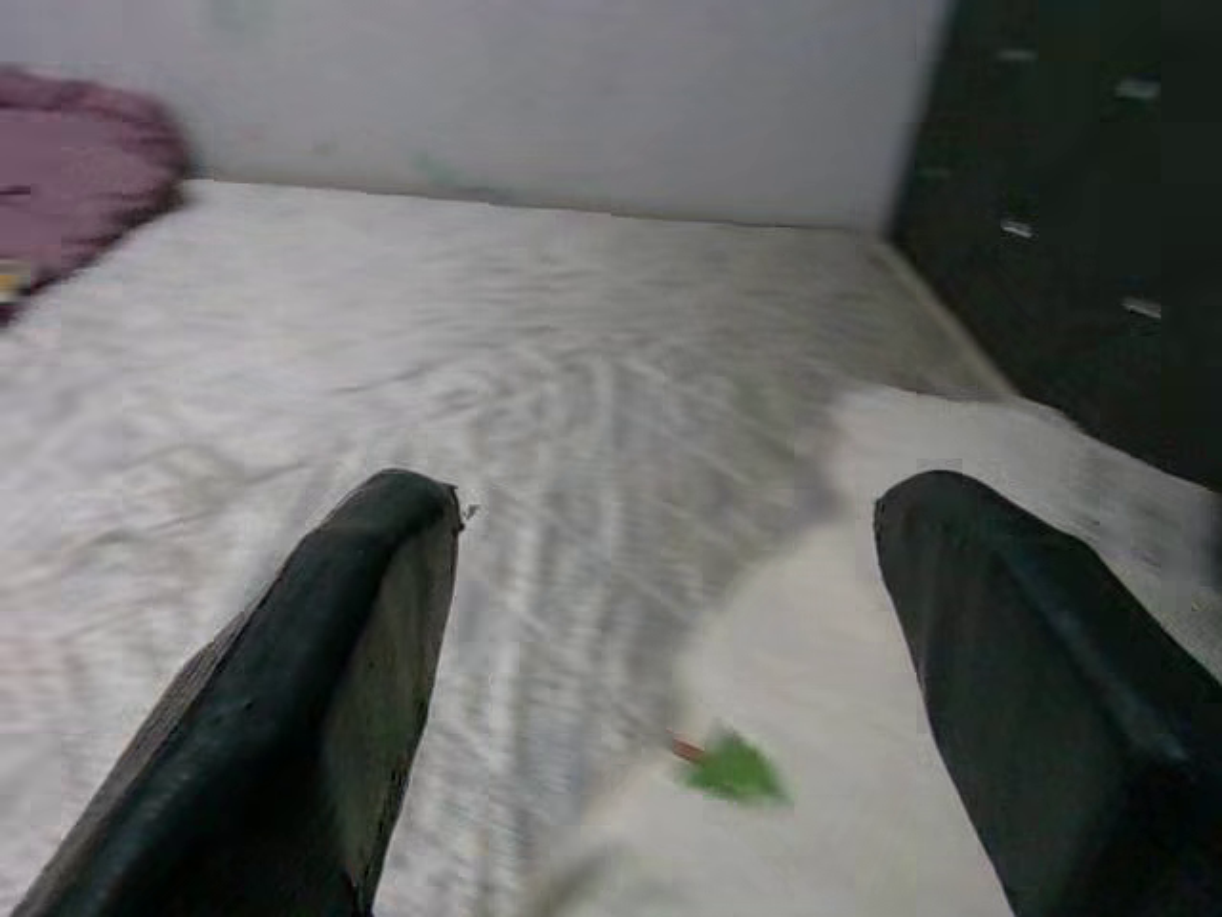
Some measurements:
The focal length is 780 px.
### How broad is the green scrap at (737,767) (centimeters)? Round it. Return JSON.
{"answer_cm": 4}

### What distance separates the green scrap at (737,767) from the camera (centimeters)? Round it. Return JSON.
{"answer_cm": 36}

